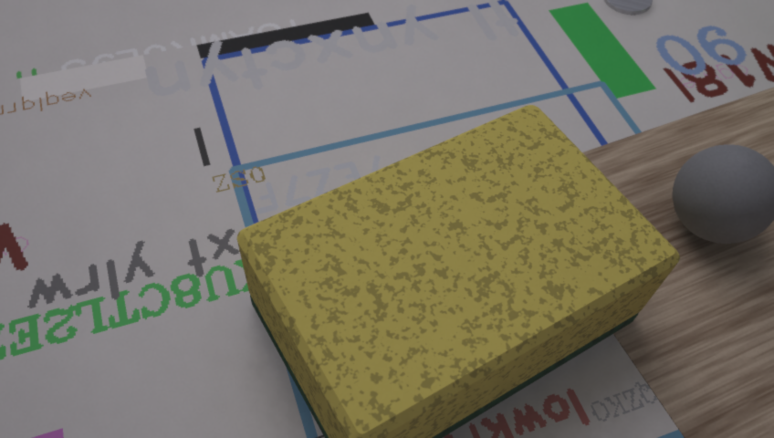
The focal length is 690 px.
**What's the distance from my viewpoint to the ball at column 726, row 193?**
204 mm

**Say whether the surface at column 232, row 259 sits closer to the lens than the sponge at column 450, row 278 does. Reply YES or NO.**
NO

**Determine the distance from the ball at column 726, row 193 to the sponge at column 450, row 278.**
94 mm

**the depth at the surface at column 54, row 181?**
227 mm

**Work out how far the surface at column 422, row 226 is from the camera's viewpoint.**
178 mm

**What distance separates the surface at column 627, row 121 from the camera?**
256 mm

**the depth at the surface at column 606, row 211?**
184 mm

